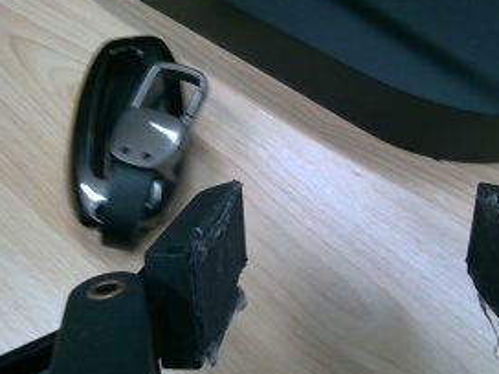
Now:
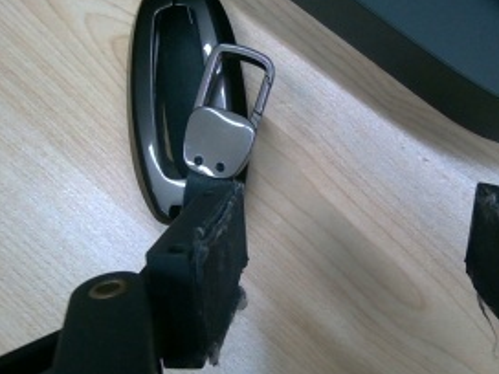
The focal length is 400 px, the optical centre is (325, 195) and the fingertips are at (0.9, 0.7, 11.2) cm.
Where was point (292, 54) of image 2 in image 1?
[232, 92]
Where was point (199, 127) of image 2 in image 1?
[128, 122]
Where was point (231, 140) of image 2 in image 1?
[160, 133]
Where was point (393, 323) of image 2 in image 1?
[332, 334]
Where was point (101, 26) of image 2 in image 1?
[63, 76]
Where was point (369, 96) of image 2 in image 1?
[302, 122]
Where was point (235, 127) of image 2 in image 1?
[166, 122]
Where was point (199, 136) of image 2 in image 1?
[127, 129]
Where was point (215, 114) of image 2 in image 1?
[147, 112]
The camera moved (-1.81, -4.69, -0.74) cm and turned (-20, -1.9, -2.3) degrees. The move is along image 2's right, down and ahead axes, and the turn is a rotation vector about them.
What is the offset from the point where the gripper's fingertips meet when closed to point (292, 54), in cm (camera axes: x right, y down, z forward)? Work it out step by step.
Same point in image 1: (232, 92)
Lens distortion: small
Corrected for the turn = (232, 92) rotated by (20, 1.9, 2.3) degrees = (239, -82)
Parallax in y = -82 - 54 = -136 px
Pixels from centre = -82 - 195 = -277 px
Depth = (focal length × move down - pixels from centre × move ahead) / parallax = (400 × (-4.69) - (-277) × (-0.74)) / (-136) = (-1876 - 204.98) / (-136) = -2080.98 / (-136) = 15.3 cm
Right of the camera = (x - centre x) × depth / focal length = (292 - 325) × 15.3 / 400 = -1.3 cm
Down from the camera = (y - centre y) × depth / focal length = (54 - 195) × 15.3 / 400 = -5.4 cm
Offset = (right, down, depth) - fingertips = (-1.3, -5.4, 15.3) - (0.9, 0.7, 11.2) = (-2.2, -6.1, 4.1) cm
Would closing now pinch that exact spot? no
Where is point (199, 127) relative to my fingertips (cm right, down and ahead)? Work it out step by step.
Same point in image 1: (128, 122)
Lens distortion: small
Corrected for the turn = (128, 122) rotated by (20, 1.9, 2.3) degrees = (124, -46)
Parallax in y = -46 - 127 = -173 px
Pixels from centre = -46 - 195 = -241 px
Depth = (focal length × move down - pixels from centre × move ahead) / parallax = (400 × (-4.69) - (-241) × (-0.74)) / (-173) = (-1876 - 178.34) / (-173) = -2054.34 / (-173) = 11.9 cm
Right of the camera = (x - centre x) × depth / focal length = (199 - 325) × 11.9 / 400 = -3.7 cm
Down from the camera = (y - centre y) × depth / focal length = (127 - 195) × 11.9 / 400 = -2.0 cm
Offset = (right, down, depth) - fingertips = (-3.7, -2.0, 11.9) - (0.9, 0.7, 11.2) = (-4.6, -2.7, 0.7) cm
Would closing now pinch that exact spot? no
